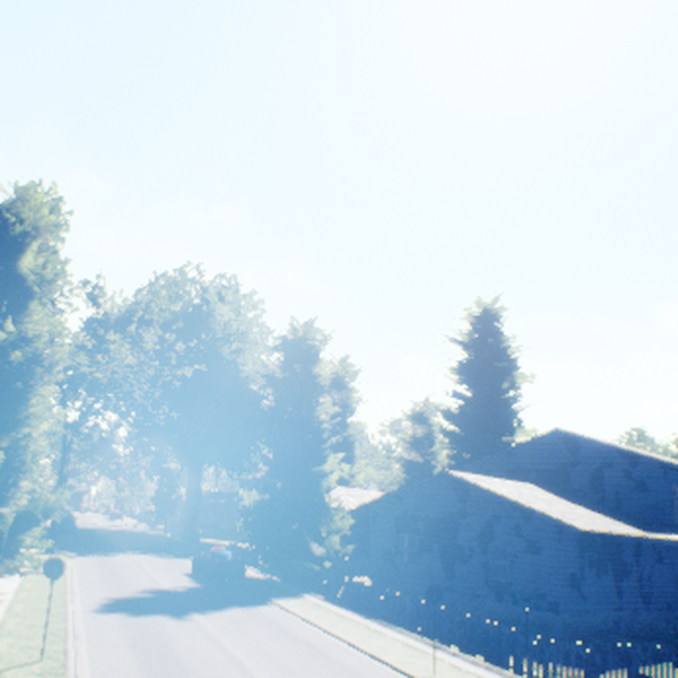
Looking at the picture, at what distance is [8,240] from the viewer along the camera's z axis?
22681mm

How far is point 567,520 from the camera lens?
2718 centimetres

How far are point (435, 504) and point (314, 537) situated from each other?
28.6ft

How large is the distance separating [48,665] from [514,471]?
107ft

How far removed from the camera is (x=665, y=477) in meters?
35.2

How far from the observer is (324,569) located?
34072 mm

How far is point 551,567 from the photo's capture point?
27.2 m

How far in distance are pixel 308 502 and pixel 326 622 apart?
1245cm

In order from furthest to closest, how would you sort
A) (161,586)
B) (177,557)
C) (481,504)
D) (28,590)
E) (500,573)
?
(177,557) > (500,573) > (481,504) > (161,586) > (28,590)

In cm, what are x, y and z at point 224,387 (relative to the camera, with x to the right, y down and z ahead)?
(-1188, 507, 6225)

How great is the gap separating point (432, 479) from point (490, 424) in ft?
93.5

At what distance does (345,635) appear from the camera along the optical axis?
21.0 m

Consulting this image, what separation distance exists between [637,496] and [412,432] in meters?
37.5

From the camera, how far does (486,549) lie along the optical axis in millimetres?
29381

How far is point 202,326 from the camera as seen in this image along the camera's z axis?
65812mm

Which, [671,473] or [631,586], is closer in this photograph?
[631,586]

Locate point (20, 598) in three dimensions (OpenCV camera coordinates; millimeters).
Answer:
(-11340, 9326, 20246)

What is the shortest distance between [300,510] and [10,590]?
683 inches

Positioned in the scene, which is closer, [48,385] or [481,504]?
[48,385]

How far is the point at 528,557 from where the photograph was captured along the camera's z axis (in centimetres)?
2799

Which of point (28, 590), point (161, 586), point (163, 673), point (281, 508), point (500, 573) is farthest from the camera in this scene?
point (500, 573)

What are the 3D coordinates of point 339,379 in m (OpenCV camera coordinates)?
(-0.38, 4.51, 66.91)
